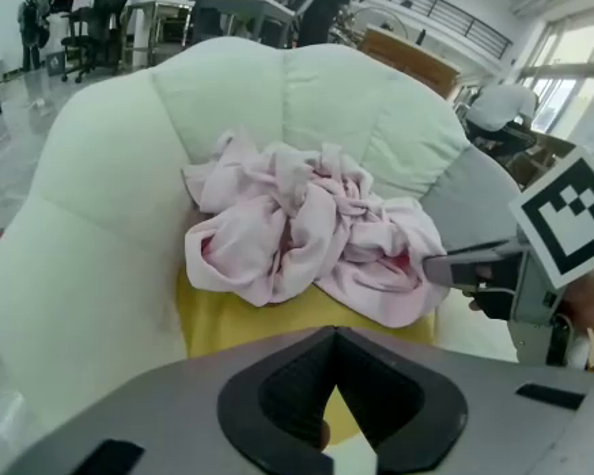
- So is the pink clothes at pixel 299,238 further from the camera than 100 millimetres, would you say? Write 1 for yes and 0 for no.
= 1
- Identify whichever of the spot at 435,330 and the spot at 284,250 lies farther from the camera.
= spot at 435,330
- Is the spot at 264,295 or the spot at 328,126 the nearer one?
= spot at 264,295
